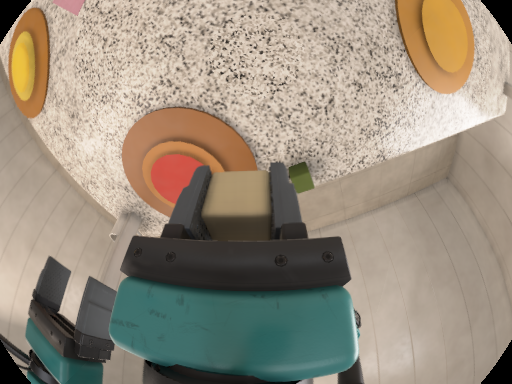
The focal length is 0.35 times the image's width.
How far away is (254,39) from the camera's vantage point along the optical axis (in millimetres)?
198

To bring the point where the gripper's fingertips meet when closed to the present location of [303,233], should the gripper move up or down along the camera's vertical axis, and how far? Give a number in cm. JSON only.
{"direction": "down", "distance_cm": 2.4}

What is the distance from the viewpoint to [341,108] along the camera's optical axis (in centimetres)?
27.2

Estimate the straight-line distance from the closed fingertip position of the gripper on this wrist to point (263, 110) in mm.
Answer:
205

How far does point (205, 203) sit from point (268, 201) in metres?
0.036

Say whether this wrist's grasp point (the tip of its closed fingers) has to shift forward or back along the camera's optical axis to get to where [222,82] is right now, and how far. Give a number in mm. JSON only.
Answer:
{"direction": "forward", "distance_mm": 117}

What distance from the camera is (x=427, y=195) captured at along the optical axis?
130.2 cm

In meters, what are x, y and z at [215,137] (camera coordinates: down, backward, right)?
(-0.100, -0.312, -0.075)

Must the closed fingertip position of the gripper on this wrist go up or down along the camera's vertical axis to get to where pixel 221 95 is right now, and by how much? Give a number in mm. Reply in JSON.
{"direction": "up", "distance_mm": 155}

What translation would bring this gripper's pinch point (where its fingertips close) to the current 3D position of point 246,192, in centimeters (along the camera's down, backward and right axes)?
(0.6, 2.6, 0.5)

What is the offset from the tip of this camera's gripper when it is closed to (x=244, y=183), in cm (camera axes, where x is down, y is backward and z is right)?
(0.1, 2.0, 0.3)

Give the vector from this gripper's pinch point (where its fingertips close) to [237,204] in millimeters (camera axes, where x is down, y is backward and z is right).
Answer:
(13, 32, 0)

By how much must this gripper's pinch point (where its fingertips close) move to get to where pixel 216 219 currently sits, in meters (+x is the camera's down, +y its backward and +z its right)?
(0.021, 0.035, -0.012)

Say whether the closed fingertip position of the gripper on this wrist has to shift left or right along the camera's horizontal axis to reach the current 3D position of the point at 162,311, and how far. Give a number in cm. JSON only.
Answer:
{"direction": "left", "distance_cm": 2.2}

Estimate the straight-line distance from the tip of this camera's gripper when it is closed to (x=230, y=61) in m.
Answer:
0.219

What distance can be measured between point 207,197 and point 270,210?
0.038m

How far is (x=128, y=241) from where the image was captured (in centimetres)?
43.4

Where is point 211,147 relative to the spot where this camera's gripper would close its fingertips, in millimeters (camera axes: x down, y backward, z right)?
(-79, -196, -75)

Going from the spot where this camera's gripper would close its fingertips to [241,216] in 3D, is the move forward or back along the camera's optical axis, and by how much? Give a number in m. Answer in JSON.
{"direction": "back", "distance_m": 0.037}

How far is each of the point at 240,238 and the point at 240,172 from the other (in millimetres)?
43
